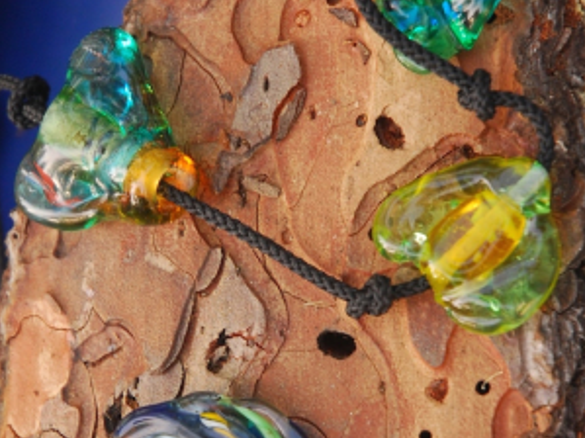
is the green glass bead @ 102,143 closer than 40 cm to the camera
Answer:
yes
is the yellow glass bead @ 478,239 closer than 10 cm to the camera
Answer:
no
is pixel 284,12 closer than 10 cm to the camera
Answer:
no
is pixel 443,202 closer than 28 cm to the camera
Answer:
yes
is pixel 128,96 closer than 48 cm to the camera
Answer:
yes
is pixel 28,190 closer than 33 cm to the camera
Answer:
yes
